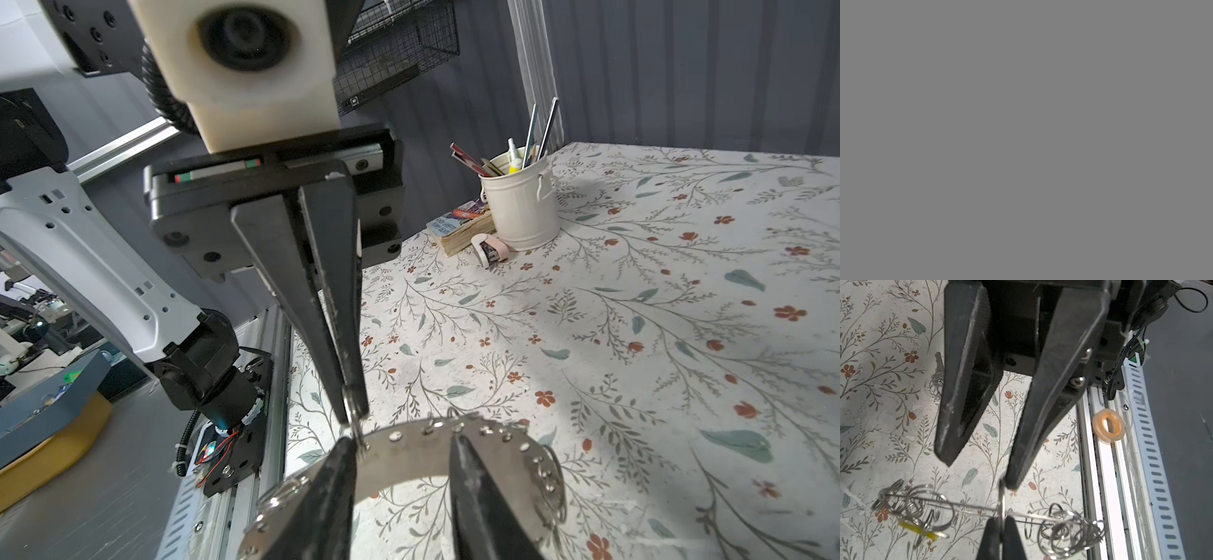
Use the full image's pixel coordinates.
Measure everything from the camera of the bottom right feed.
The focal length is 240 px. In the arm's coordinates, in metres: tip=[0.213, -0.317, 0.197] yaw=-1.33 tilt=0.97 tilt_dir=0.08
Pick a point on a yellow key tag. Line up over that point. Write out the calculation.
Yellow key tag: at (917, 529)
Where the gripper would land: (956, 531)
Error right in the image ≈ -0.041 m
Error up in the image ≈ 0.002 m
Image right, in the arm's axes = (cos(yaw), sin(yaw)) = (cos(-1.33), sin(-1.33)) = (0.238, -0.971)
Image up, in the arm's axes = (-sin(yaw), cos(yaw)) = (0.971, 0.238)
Move = error right * image right + error up * image up = -0.041 * (0.238, -0.971) + 0.002 * (0.971, 0.238) = (-0.008, 0.040) m
New position = tip + move = (0.213, -0.317) + (-0.008, 0.040) = (0.205, -0.277) m
Distance to move = sqrt((-0.008)^2 + 0.040^2) = 0.041 m
Already lined up (within 0.02 m)? 0.041 >= 0.02, so no
